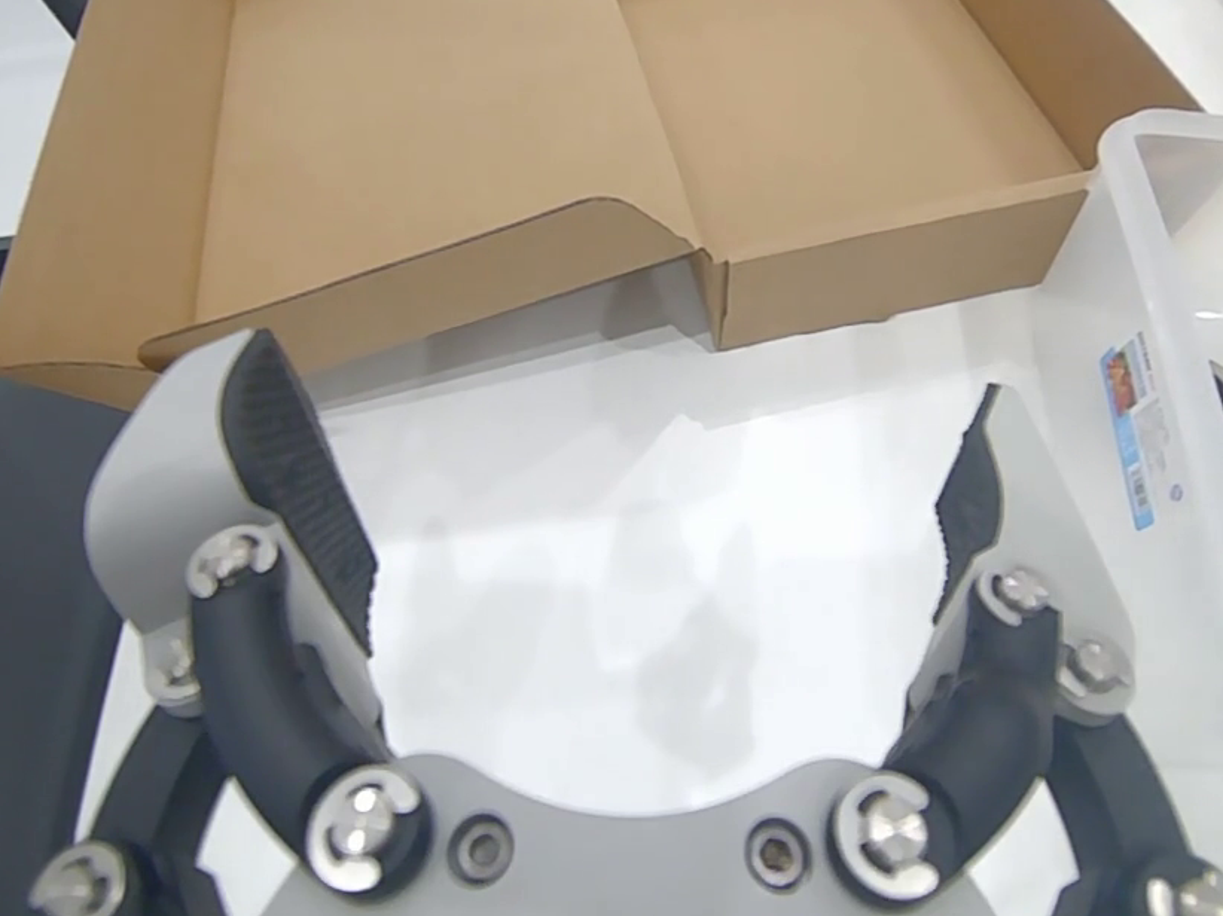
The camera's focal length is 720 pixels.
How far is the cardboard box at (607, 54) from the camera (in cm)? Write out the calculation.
Real size ≈ 43.9 cm
Endpoints: (56, 108), (1109, 6)
Size in pixels = √((1109 - 56)² + (108 - 6)²) = 1058 px
Depth = focal length · real size / size in pixels = 720 · 43.9 / 1058 = 29.9 cm
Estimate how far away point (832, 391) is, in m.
0.283
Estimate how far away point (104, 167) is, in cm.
27.2
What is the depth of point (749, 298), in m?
0.262
